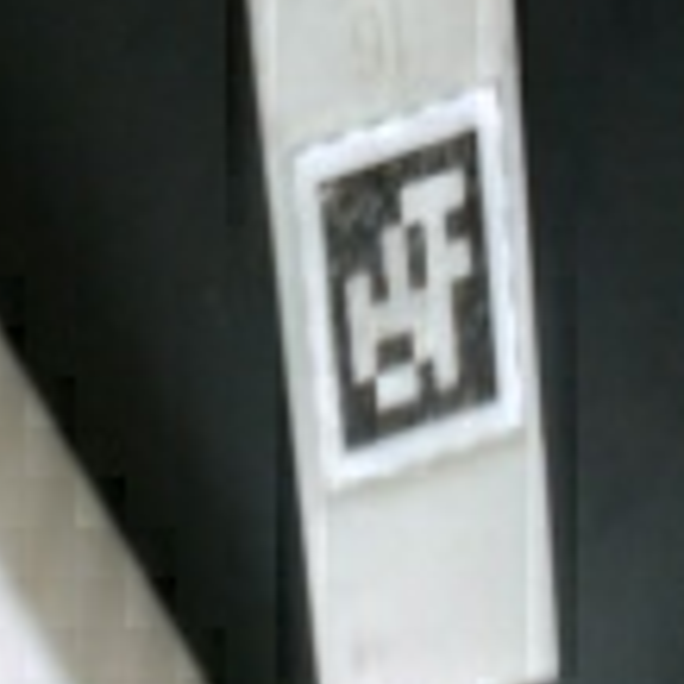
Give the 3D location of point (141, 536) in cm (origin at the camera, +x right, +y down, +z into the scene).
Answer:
(-3.1, 1.7, 15.2)

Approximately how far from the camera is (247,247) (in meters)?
0.145

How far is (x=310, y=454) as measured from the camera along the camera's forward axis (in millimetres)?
121

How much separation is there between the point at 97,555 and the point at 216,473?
20 millimetres

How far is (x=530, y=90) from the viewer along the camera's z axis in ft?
0.475

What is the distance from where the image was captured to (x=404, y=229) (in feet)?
0.385

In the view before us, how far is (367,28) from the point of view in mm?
113

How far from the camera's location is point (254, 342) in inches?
5.82

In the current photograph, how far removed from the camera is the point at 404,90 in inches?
4.51

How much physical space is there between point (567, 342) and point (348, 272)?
0.048 metres

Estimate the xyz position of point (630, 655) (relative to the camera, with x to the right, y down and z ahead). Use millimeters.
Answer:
(45, 28, 161)

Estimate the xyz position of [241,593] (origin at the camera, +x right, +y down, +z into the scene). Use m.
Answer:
(-0.016, 0.022, 0.155)

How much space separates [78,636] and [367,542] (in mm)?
39

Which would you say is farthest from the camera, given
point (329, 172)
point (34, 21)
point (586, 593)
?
point (586, 593)

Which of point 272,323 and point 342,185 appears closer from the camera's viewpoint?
point 342,185

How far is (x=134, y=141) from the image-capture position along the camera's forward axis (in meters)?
0.141

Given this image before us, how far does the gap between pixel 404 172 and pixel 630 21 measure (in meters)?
0.047

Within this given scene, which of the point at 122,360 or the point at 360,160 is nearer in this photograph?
the point at 360,160

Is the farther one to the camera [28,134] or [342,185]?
[28,134]

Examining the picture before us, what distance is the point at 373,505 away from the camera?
12.3cm

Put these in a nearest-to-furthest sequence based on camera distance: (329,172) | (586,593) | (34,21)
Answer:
(329,172) < (34,21) < (586,593)

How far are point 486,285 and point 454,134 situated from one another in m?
0.011

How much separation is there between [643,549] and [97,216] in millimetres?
89
